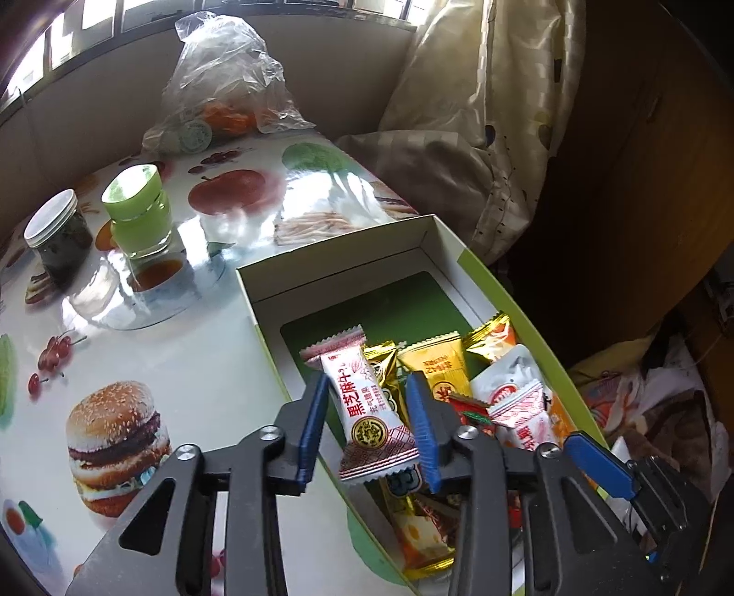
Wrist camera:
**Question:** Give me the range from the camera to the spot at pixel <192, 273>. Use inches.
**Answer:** around 7.1 inches

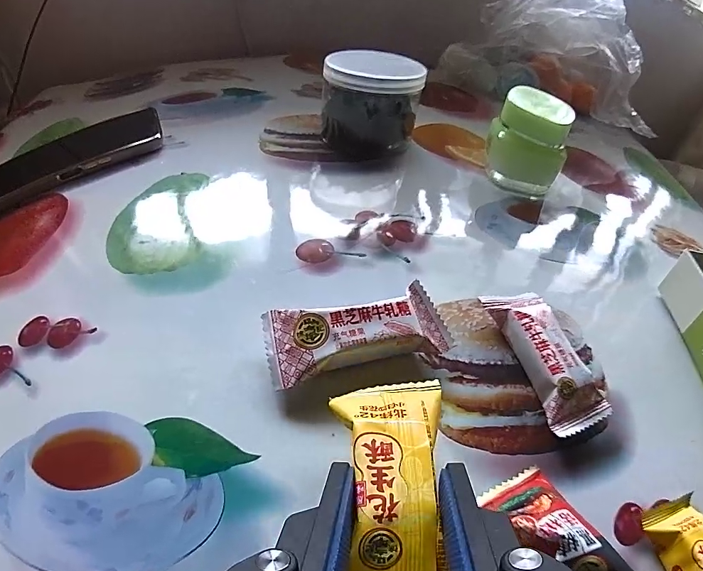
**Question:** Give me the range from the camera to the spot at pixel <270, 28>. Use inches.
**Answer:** around 18.0 inches

